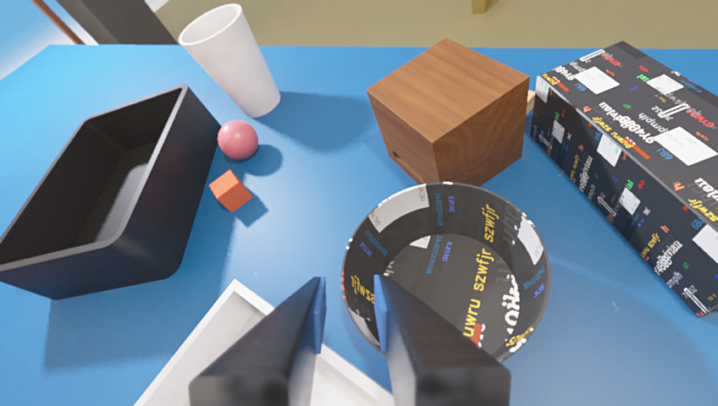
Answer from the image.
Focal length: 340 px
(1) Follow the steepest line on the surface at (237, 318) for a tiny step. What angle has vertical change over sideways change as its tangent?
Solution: about 90°
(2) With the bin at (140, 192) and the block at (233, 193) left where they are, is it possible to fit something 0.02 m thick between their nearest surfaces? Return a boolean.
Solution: true
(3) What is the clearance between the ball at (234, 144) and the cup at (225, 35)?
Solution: about 0.04 m
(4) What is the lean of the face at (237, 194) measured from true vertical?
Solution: about 0°
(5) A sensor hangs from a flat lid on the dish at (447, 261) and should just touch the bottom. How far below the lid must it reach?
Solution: about 0.05 m
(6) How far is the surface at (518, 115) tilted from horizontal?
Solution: about 90°
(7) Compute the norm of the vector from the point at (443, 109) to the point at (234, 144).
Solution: about 0.23 m
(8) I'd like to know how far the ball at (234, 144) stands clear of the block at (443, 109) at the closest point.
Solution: about 0.15 m
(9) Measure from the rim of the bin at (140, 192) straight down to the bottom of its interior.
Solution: about 0.06 m
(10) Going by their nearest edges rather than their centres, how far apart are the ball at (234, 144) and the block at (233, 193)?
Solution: about 0.03 m
